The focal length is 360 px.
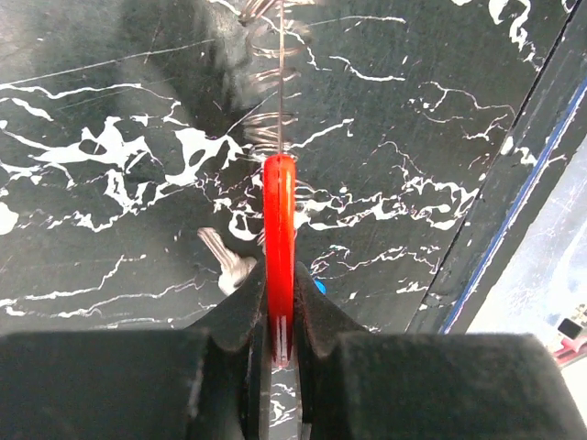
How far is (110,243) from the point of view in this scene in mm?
166

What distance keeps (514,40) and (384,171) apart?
121mm

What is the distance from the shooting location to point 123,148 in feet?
0.488

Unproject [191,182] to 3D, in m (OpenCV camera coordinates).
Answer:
(-0.045, -0.019, 0.171)

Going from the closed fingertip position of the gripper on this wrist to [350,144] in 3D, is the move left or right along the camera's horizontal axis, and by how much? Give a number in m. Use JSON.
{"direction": "right", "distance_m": 0.039}

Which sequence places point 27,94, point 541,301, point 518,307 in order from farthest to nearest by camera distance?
point 541,301
point 518,307
point 27,94

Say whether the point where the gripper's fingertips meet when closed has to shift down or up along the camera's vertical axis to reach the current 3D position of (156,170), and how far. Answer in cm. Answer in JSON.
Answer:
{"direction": "up", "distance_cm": 4.2}

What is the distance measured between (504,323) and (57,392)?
591 mm

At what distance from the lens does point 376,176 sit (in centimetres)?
23.0

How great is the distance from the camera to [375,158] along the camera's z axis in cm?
22.2

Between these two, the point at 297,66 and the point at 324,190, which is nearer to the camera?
the point at 297,66

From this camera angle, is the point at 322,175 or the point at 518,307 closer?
the point at 322,175

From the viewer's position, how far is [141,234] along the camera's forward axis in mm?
171

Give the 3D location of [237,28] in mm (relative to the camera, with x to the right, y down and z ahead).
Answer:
(-21, -80, 148)

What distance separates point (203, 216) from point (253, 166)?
1.43 inches

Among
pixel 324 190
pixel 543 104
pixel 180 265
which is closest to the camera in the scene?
pixel 180 265

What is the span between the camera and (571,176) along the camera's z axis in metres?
0.375

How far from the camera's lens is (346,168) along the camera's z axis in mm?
214

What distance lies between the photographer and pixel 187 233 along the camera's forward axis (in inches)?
7.22

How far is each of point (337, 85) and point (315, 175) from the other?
4.9 centimetres

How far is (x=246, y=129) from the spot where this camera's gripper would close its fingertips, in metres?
0.069

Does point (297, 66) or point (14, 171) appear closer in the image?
point (14, 171)

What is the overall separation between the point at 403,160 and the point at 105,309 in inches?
7.72

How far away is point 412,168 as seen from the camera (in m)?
0.243

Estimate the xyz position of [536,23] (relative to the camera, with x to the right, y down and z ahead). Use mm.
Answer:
(164, -131, 234)

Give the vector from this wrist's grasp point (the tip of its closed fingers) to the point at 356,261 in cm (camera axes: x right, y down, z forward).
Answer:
(5.3, 1.0, 11.4)

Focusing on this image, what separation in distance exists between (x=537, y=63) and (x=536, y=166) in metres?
0.107
